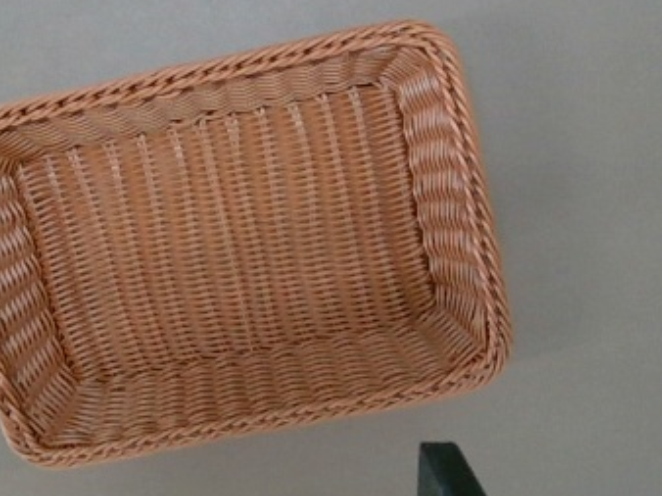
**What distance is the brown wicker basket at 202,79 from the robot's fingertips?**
0.331 m.

